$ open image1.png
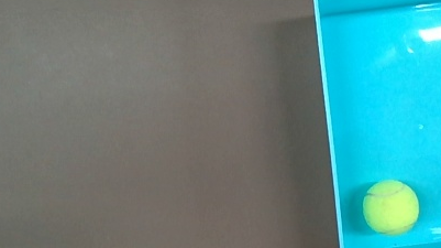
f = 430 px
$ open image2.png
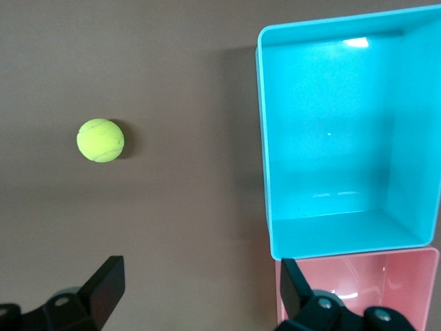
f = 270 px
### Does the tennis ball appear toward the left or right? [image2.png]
left

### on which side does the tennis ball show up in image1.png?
right

